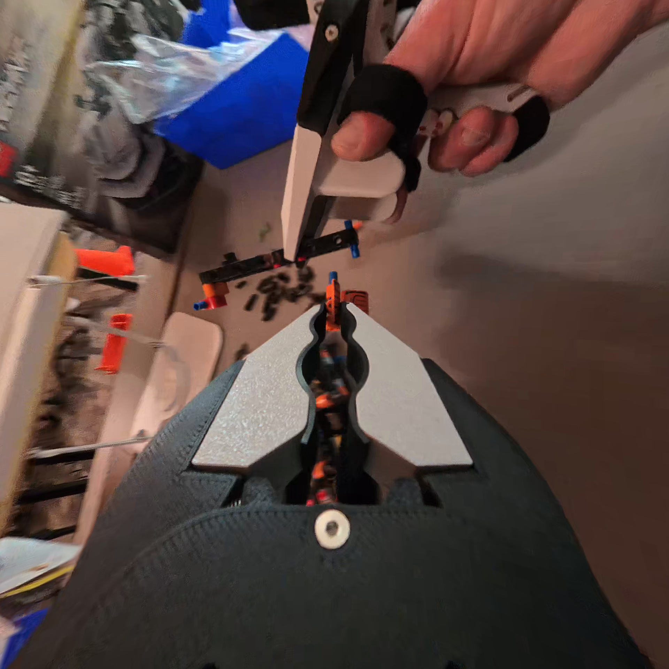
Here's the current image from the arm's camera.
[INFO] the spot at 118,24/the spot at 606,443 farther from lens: The spot at 118,24.
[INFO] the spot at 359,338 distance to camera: 0.11 m.
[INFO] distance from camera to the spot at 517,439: 0.18 m.
